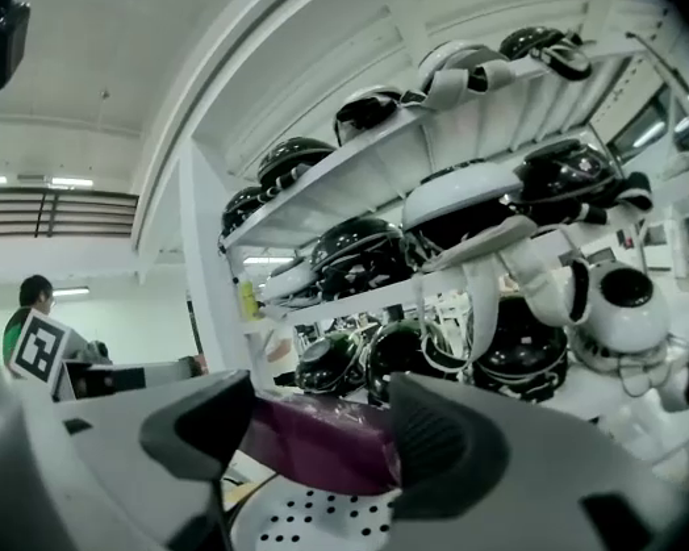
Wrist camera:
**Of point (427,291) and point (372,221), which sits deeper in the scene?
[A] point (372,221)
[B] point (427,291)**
[A]

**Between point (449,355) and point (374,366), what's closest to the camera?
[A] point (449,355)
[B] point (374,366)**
[A]

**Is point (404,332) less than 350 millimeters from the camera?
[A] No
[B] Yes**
[A]

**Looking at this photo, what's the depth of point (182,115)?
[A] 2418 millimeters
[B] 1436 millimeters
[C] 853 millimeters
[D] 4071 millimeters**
[C]

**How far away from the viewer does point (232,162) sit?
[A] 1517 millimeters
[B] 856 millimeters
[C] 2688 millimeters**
[A]

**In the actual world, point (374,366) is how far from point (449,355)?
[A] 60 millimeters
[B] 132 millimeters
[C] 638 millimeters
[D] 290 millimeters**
[D]

